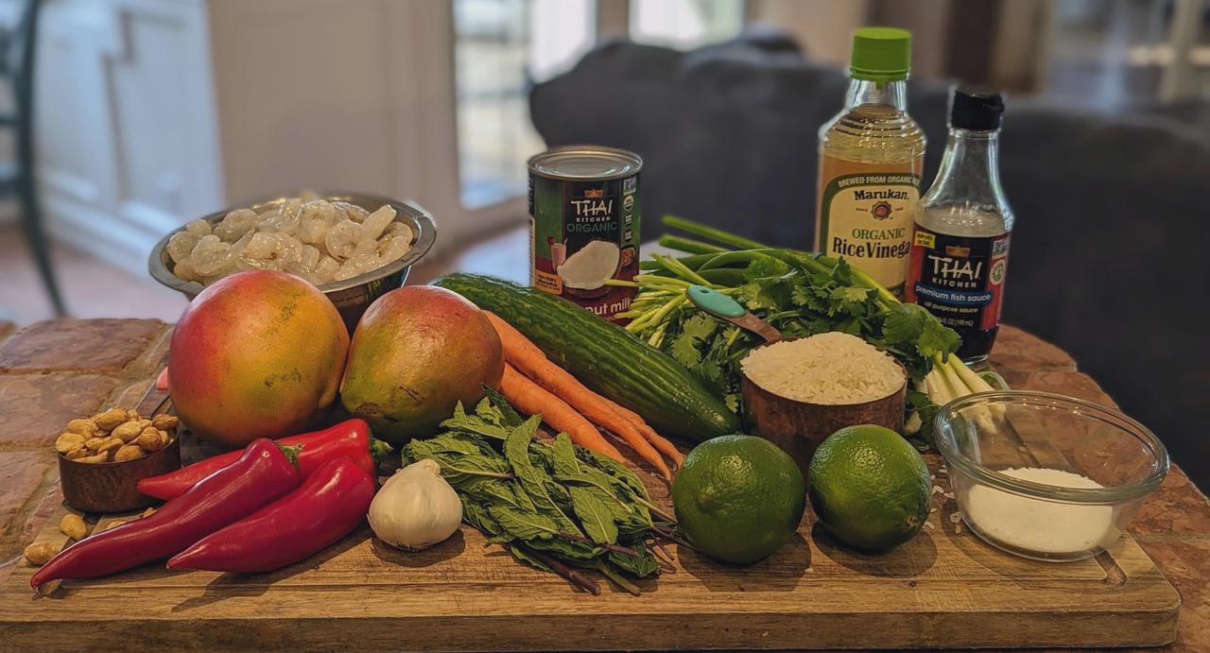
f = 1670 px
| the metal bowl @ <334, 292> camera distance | 102 centimeters. |
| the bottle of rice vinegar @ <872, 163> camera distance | 107 centimeters. |
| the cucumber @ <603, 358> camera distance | 105 centimeters. |
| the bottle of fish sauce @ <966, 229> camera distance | 106 centimeters. |
